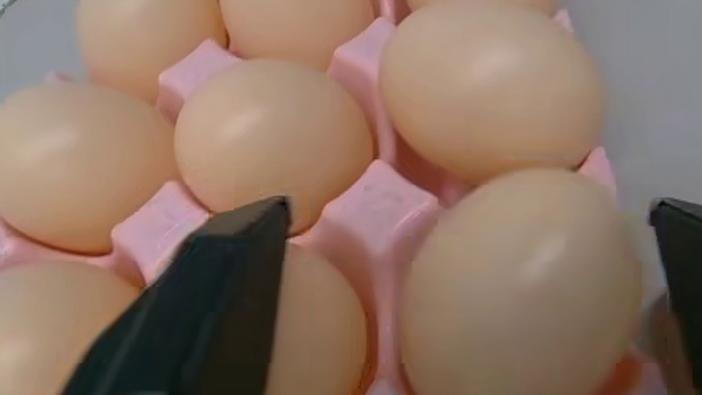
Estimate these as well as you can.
<question>For a two-finger grasp, how wide is the egg at (70,156)?</question>
<answer>About 36 mm.</answer>
